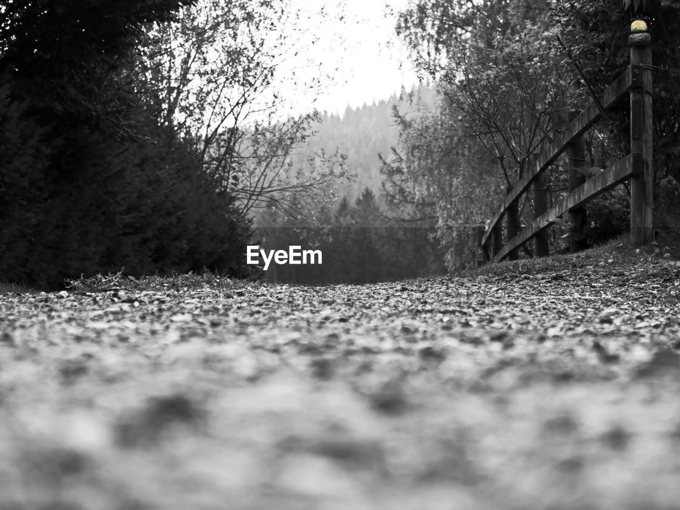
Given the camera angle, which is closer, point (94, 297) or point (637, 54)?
point (94, 297)

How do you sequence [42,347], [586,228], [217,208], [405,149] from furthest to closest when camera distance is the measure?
1. [405,149]
2. [217,208]
3. [586,228]
4. [42,347]

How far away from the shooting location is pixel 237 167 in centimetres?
2249

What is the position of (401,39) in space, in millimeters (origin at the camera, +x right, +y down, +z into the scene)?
(1702, -6024, 24087)

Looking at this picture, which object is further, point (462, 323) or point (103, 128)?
point (103, 128)

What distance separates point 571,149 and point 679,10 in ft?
5.55

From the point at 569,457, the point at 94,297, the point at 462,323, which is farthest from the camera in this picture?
the point at 94,297

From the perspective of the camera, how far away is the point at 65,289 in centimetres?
938

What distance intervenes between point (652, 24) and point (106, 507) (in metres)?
9.11

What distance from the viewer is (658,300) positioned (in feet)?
16.2

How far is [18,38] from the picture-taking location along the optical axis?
1001 centimetres

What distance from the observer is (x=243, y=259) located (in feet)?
58.5

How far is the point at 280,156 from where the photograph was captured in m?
22.4

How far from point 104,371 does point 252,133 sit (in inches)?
823

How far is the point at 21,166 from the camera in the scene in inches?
355

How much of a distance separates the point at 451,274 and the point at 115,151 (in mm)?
4736

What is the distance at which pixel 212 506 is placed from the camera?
0.74m

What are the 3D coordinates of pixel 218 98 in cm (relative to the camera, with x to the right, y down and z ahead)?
(-282, -364, 2009)

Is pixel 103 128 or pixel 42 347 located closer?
pixel 42 347

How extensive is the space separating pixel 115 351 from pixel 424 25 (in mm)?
23117

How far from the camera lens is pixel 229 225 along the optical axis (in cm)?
1743

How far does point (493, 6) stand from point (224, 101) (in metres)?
7.85

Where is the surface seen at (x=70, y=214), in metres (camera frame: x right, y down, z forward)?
(-3.23, -0.49, 10.37)
